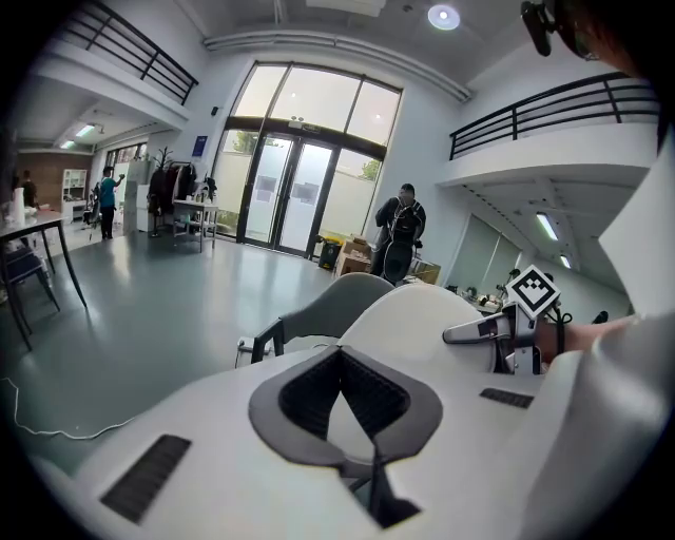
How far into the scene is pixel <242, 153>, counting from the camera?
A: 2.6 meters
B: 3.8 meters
A

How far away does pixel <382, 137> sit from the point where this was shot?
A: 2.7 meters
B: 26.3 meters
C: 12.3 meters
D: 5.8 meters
A

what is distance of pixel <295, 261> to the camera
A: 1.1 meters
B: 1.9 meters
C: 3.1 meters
C

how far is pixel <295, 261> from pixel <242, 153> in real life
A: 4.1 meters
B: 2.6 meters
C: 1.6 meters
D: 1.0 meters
B

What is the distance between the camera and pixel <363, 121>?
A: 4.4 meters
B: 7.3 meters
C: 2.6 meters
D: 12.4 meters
C

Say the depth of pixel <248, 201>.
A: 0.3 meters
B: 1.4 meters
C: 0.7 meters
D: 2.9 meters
D

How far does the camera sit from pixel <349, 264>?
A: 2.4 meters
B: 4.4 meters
A

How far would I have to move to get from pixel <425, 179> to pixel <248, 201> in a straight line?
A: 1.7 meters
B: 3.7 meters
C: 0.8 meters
B

